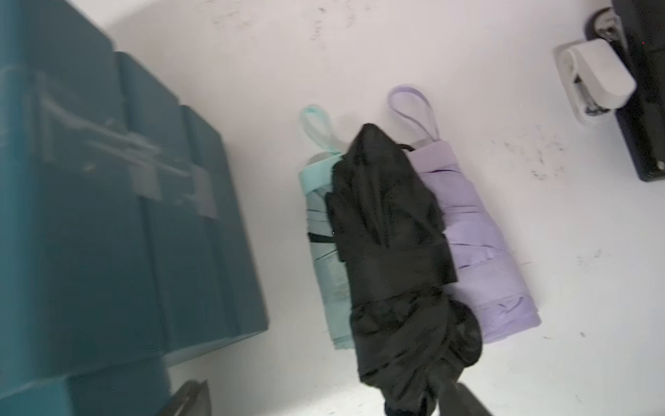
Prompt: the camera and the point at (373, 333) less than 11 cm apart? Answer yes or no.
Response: no

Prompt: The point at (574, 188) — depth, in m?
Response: 0.308 m

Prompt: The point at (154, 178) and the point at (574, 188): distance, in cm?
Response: 33.0 cm

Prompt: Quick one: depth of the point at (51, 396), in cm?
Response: 12.9 cm

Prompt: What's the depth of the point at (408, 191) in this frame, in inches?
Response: 10.0 in

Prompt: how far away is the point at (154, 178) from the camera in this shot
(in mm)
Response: 221 mm

